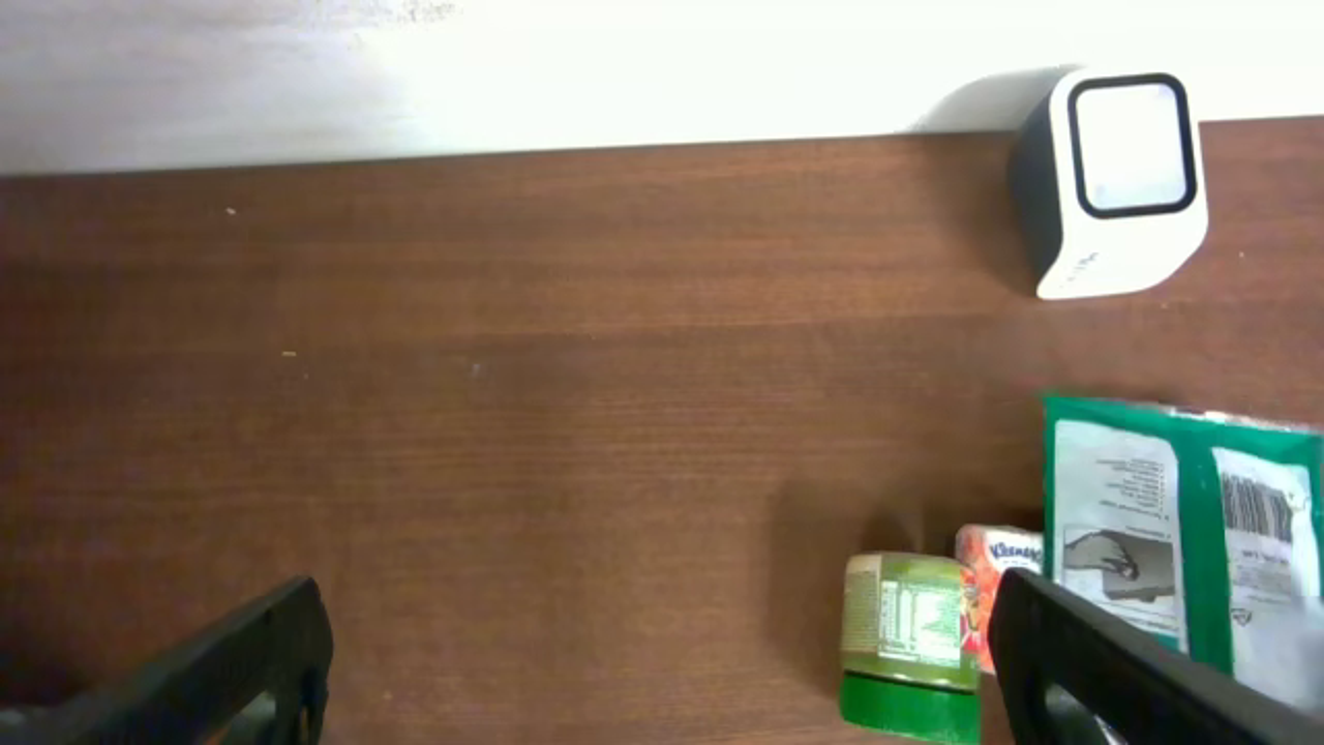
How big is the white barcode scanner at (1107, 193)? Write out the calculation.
Physical size: about 13.9 cm
Edge pixels: (1094, 72), (1118, 292)
Apparent size = sqrt((1118 - 1094)^2 + (292 - 72)^2) = 221 px
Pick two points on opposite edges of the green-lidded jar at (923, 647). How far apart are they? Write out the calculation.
Physical size: about 5.8 cm
Edge pixels: (843, 647), (967, 647)
Apparent size = 967 - 843 = 124 px
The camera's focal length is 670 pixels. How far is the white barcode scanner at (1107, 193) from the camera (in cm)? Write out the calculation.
Distance = focal length * physical size / apparent size = 670 * 13.9 / 221 = 42.1 cm
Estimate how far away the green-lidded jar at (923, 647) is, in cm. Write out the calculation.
Distance = focal length * physical size / apparent size = 670 * 5.8 / 124 = 31.3 cm
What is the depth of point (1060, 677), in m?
0.08
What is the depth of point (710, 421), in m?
0.42
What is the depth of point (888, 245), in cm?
46.7
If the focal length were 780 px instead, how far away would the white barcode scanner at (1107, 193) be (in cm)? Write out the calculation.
Distance = focal length * physical size / apparent size = 780 * 13.9 / 221 = 49.1 cm
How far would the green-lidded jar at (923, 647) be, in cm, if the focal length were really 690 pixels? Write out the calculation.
Distance = focal length * physical size / apparent size = 690 * 5.8 / 124 = 32.3 cm
